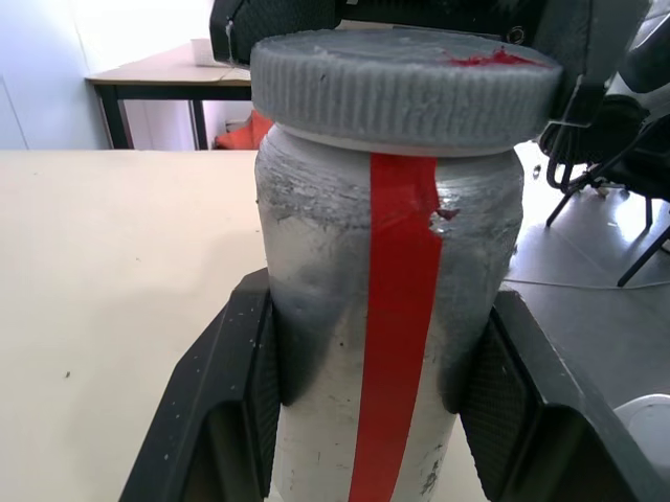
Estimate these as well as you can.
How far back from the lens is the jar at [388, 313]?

About 2.5in

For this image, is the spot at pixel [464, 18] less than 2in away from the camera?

Nope

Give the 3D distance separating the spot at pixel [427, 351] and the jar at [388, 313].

About 0.4in

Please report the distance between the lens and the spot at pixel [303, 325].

About 2.7in

